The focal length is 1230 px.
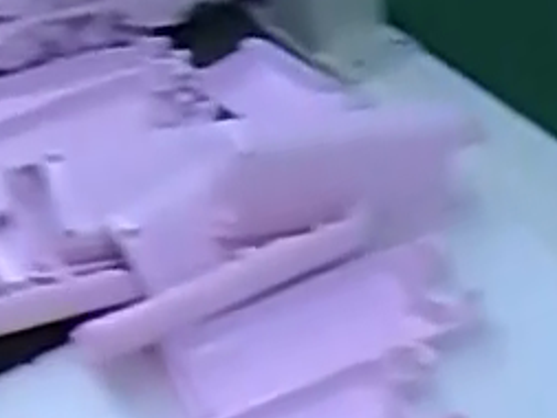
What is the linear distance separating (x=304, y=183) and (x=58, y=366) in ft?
0.34

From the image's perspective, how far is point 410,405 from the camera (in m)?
0.39

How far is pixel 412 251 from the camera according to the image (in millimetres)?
431

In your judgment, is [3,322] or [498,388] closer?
[498,388]

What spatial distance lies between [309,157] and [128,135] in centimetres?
7.5

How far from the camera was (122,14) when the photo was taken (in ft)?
1.82

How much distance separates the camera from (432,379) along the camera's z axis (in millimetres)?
393

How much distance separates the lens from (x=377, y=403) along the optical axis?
38.8 centimetres

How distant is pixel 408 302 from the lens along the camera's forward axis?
0.43 meters

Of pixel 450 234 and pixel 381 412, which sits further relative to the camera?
pixel 450 234

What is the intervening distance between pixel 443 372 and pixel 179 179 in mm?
116

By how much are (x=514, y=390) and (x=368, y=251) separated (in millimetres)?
72

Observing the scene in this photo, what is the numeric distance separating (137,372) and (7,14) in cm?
19.1

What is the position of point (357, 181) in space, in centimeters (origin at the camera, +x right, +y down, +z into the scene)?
(2.7, -0.9, 42.0)

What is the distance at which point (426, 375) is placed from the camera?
394 millimetres

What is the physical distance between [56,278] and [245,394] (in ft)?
0.27

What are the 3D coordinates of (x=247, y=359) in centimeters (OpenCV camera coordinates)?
(-1.0, 5.0, 40.8)

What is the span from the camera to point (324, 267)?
0.42m

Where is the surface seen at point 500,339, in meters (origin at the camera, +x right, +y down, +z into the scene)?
(0.075, 0.044, 0.409)

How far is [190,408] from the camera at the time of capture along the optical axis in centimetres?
39.0
